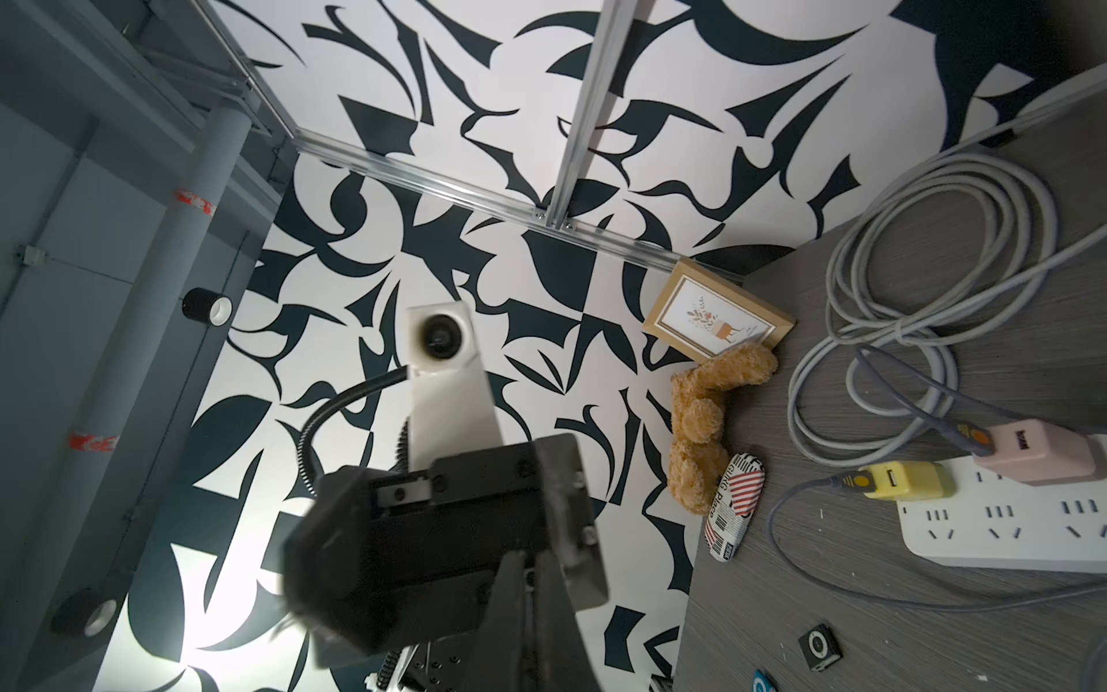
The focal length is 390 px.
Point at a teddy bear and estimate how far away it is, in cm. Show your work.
Location: (744, 364)
Edges: (669, 488), (737, 345)
Apparent size = sqrt((737 - 669)^2 + (488 - 345)^2) = 158 px
Physical size ≈ 24.8 cm
Depth = focal length * physical size / apparent size = 390 * 24.8 / 158 = 61.2 cm
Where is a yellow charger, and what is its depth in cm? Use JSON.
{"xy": [901, 479], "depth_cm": 31.3}
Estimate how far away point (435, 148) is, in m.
0.685
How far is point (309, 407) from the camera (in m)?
0.703
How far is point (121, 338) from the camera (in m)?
1.681
